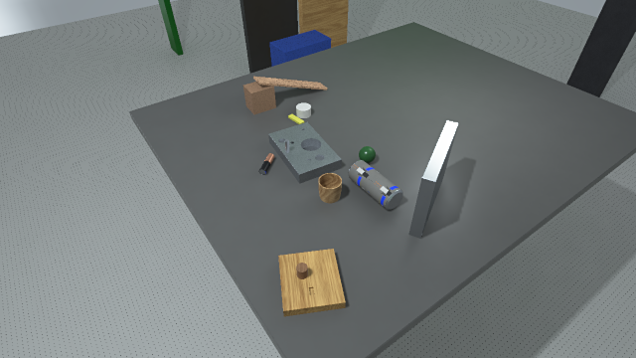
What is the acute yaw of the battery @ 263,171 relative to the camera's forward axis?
15°.
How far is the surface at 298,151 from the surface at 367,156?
17 centimetres.
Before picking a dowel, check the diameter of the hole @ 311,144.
5 centimetres.
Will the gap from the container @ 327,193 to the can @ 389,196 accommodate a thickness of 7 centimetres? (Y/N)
N.
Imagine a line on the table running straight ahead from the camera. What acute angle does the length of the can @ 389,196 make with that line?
36°.
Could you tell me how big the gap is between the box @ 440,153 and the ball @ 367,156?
14 centimetres.
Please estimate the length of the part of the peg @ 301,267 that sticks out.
2 centimetres.
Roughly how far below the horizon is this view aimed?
42°.
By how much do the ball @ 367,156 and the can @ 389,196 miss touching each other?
3 centimetres.
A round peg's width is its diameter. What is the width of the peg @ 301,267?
2 centimetres.
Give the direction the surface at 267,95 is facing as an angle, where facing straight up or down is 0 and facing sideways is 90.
90°.
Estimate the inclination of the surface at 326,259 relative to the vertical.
90°.
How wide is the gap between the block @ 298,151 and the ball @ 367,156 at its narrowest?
5 centimetres.
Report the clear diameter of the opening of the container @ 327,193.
5 centimetres.
